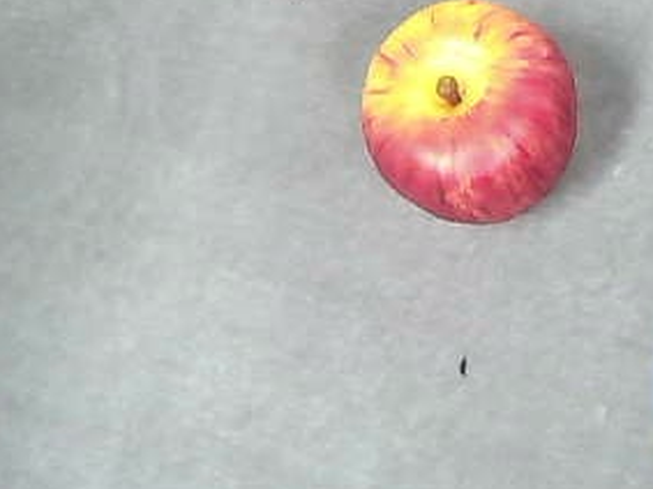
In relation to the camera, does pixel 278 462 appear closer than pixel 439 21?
No

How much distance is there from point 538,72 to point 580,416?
115 mm

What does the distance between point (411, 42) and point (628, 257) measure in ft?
0.35

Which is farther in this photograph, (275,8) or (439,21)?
(275,8)

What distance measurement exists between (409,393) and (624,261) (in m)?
0.09

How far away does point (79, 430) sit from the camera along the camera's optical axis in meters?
0.39

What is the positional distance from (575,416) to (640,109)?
11.2 centimetres

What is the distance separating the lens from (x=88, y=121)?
0.42 metres

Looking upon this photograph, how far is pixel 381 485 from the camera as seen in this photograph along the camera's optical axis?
0.36 m

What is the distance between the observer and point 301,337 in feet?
1.24

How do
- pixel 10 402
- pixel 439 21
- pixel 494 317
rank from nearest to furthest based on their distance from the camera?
pixel 439 21, pixel 494 317, pixel 10 402

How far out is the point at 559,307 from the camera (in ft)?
1.18

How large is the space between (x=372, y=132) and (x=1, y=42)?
0.19 m

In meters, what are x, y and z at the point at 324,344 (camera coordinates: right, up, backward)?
(-0.001, -0.036, -0.375)

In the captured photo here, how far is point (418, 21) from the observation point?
33.6 centimetres

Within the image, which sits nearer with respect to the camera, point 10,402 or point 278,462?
point 278,462

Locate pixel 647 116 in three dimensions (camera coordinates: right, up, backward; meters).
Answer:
(0.115, 0.046, -0.371)

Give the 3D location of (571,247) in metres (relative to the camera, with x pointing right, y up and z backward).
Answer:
(0.085, -0.001, -0.364)

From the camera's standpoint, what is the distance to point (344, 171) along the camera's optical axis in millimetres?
391

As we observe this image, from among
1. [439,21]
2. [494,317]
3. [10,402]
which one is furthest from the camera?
[10,402]

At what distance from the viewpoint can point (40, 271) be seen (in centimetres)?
40.7

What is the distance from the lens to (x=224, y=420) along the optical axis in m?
0.38

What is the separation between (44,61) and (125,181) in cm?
7.0
